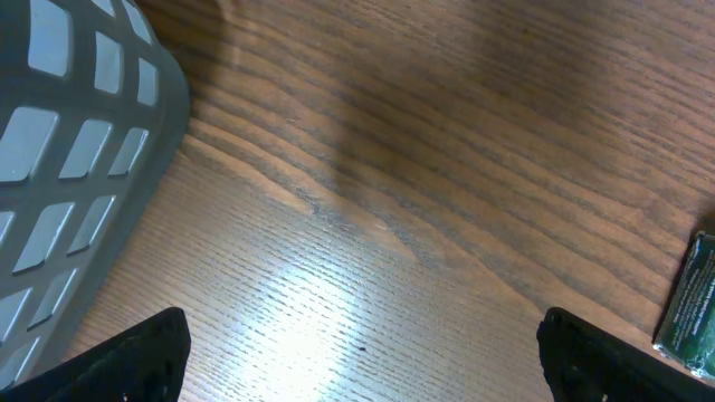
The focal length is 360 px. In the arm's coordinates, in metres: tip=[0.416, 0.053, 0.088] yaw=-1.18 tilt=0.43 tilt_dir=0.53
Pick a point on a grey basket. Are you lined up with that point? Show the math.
Grey basket: pixel (95, 93)
Spot straight below the gripper: (370, 259)
Error right in the picture ≈ -0.090 m
Error up in the picture ≈ 0.068 m
Picture right, in the arm's axes = (cos(yaw), sin(yaw)) = (cos(-1.18), sin(-1.18)) = (0.381, -0.925)
Picture up, in the arm's axes = (-sin(yaw), cos(yaw)) = (0.925, 0.381)
Move = error right × picture right + error up × picture up = -0.090 × (0.381, -0.925) + 0.068 × (0.925, 0.381) = (0.029, 0.109) m
Goal = tip + move = (0.416, 0.053) + (0.029, 0.109) = (0.445, 0.162) m
Length of the move = √(0.029² + 0.109²) = 0.113 m
Lined up (within 0.02 m)? 0.113 ≥ 0.02, so no
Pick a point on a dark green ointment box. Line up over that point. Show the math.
Dark green ointment box: pixel (684, 344)
Spot straight below the gripper: (370, 259)
Error right in the picture ≈ 0.151 m
Error up in the picture ≈ -0.034 m
Picture right, in the arm's axes = (cos(yaw), sin(yaw)) = (cos(-1.18), sin(-1.18)) = (0.381, -0.925)
Picture up, in the arm's axes = (-sin(yaw), cos(yaw)) = (0.925, 0.381)
Move = error right × picture right + error up × picture up = 0.151 × (0.381, -0.925) + (-0.034) × (0.925, 0.381) = (0.026, -0.153) m
Goal = tip + move = (0.416, 0.053) + (0.026, -0.153) = (0.442, -0.100) m
Length of the move = √(0.026² + (-0.153)²) = 0.155 m
Already lined up (within 0.02 m)? 0.155 ≥ 0.02, so no
